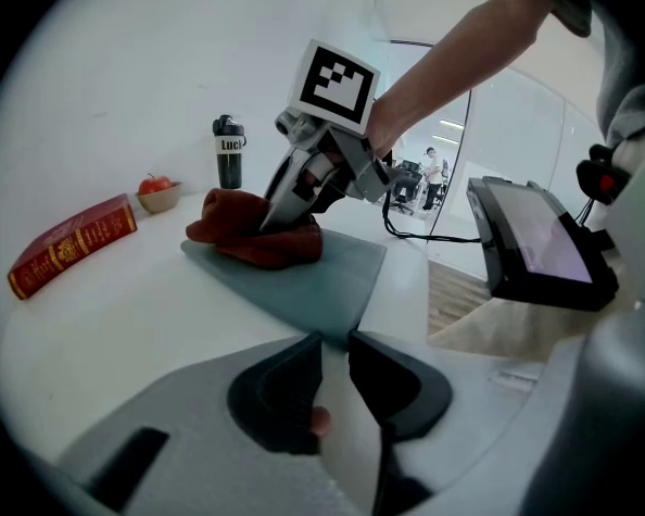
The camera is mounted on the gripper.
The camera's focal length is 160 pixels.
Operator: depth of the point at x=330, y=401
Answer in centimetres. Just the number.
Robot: 7.7
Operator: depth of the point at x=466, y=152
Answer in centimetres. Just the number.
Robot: 153.9
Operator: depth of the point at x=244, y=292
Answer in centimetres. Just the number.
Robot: 13.4
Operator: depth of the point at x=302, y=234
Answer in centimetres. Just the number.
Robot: 16.6
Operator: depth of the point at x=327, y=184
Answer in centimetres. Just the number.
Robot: 17.8
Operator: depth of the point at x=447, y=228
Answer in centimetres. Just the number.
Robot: 197.4
